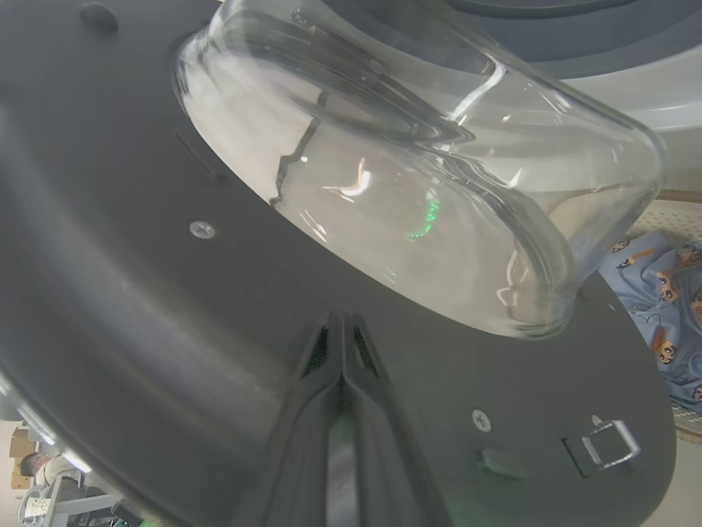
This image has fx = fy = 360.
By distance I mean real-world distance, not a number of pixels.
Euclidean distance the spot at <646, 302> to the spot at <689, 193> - 12.3cm
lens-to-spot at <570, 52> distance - 33.0cm
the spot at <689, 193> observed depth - 38.8cm
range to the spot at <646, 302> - 42.2cm
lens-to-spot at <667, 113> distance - 34.4cm
